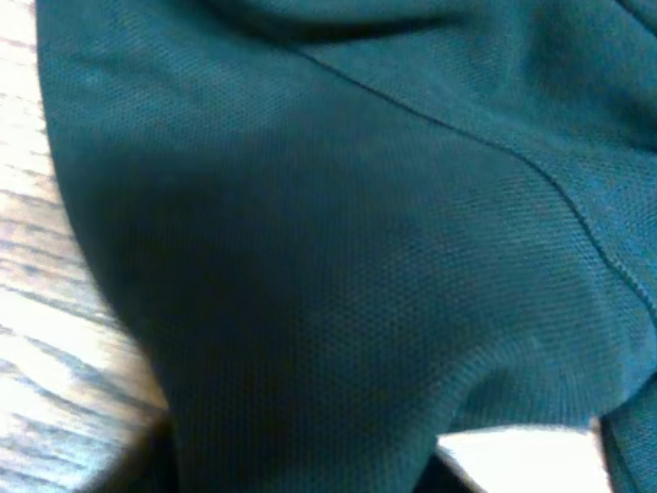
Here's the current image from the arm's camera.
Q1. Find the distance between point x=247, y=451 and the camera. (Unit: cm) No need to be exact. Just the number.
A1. 7

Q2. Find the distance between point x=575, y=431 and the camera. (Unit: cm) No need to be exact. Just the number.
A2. 11

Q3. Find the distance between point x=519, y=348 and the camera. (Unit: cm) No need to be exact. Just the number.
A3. 9

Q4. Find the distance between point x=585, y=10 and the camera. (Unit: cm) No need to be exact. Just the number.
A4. 11

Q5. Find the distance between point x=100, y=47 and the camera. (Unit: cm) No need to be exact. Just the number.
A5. 10

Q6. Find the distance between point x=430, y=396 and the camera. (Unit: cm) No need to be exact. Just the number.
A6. 8

